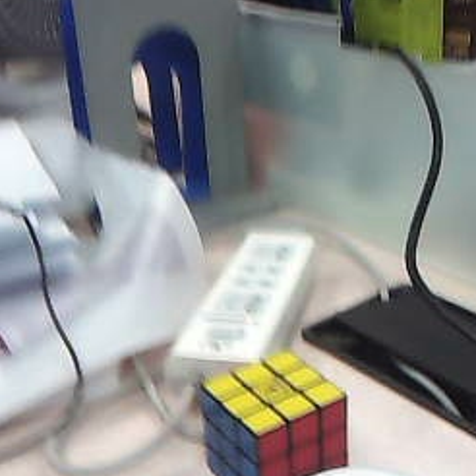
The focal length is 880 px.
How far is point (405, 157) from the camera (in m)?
0.700
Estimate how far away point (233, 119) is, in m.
0.823
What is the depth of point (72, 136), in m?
0.772
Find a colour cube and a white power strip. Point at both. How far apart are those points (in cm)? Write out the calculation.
Colour cube: pixel (273, 415), depth ≈ 44.6 cm
White power strip: pixel (244, 322), depth ≈ 56.1 cm
Offset across the image ≈ 5.2 cm
Depth offset = 56.1 - 44.6 = 11.5 cm
Distance = √(offset across the image² + depth offset²) = √(5.2² + 11.5²) = 12.6 cm
